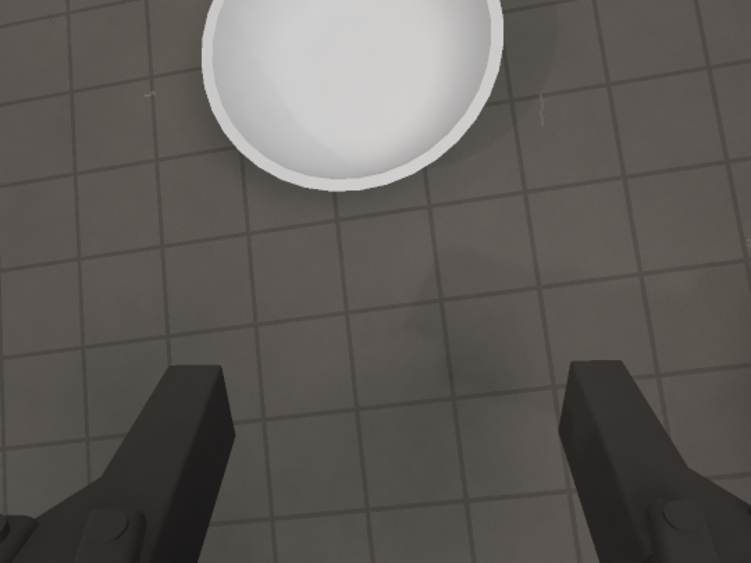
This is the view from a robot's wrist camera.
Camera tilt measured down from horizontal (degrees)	77
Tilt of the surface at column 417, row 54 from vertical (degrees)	90
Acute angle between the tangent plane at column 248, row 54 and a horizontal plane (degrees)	48
